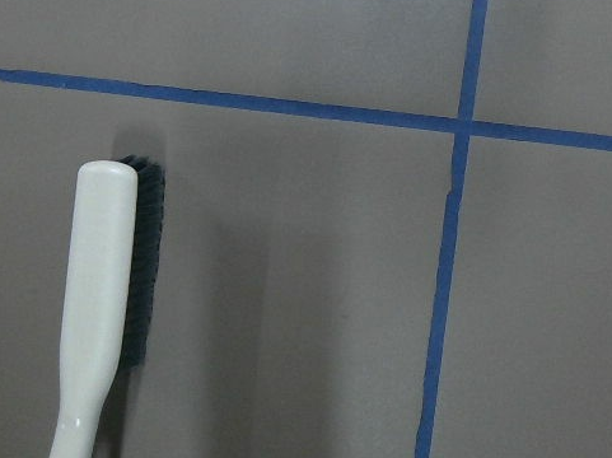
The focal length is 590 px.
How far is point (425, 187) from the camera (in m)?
0.399
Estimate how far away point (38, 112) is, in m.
0.431
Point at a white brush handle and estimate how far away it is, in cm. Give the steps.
Location: (99, 260)
Opposite edges: (63, 318), (122, 325)
Size in the image = sqrt((122 - 63)^2 + (325 - 318)^2) = 59 px
Real size: about 3.7 cm
Distance from the camera = focal length * real size / size in the image = 590 * 3.7 / 59 = 37.0 cm
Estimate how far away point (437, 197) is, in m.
0.398
